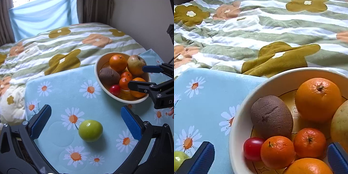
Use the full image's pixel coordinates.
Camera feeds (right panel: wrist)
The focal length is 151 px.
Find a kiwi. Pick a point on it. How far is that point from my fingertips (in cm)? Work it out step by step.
Where the fingertips would meet: at (271, 144), depth ≈ 12.9 cm
Kiwi: at (271, 116), depth ≈ 17.3 cm
Forward = object depth - fingertip depth = 17.3 - 12.9 = 4.4 cm
Right of the fingertips ≈ 0.1 cm
Down from the fingertips ≈ -2.1 cm
Straight-line distance = √(forward² + right² + down²) = √(4.4² + 0.1² + (-2.1)²) = 4.9 cm
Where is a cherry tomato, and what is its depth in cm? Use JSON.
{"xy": [253, 148], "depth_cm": 16.6}
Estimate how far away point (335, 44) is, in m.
0.524
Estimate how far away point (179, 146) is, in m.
0.223
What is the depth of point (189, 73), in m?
0.323
